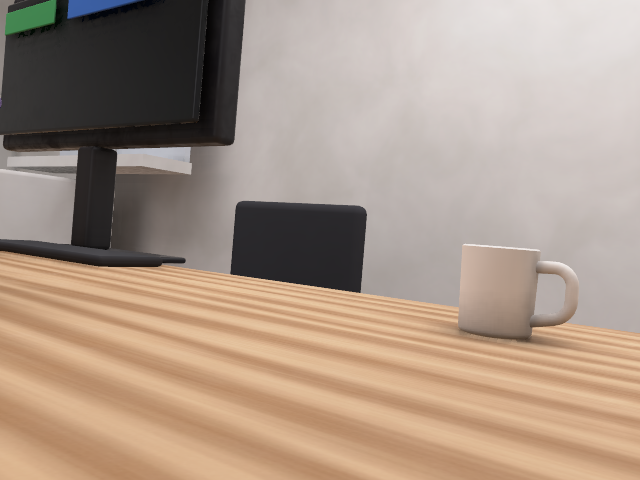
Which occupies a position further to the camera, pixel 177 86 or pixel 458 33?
pixel 458 33

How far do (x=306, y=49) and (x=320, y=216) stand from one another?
45.71 inches

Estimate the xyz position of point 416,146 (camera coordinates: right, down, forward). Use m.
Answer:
(0.365, -0.353, 2.231)

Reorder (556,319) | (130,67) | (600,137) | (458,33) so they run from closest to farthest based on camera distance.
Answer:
(556,319)
(130,67)
(600,137)
(458,33)

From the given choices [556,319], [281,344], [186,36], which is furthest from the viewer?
[186,36]

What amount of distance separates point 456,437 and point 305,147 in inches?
92.34

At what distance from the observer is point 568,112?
192.0cm

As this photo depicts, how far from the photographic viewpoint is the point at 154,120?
3.407ft

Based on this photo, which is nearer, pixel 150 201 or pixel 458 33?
pixel 458 33

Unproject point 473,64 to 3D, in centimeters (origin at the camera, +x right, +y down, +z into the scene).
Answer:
(55.0, -62.8, 211.4)

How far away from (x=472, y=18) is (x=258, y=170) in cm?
111.0

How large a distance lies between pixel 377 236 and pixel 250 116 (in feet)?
2.899

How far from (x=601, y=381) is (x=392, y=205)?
192.0cm

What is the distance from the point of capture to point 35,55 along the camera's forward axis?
1.278m

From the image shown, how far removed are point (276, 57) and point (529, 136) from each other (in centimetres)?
121.3

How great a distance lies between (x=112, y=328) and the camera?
421mm

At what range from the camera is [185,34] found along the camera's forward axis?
1001 millimetres

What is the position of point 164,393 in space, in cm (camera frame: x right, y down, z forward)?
(-7.1, 7.0, 27.1)

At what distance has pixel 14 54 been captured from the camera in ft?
4.364

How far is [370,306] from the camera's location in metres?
0.693

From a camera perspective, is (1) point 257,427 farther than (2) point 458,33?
No

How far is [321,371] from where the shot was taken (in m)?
0.340

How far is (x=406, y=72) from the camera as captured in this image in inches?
89.30
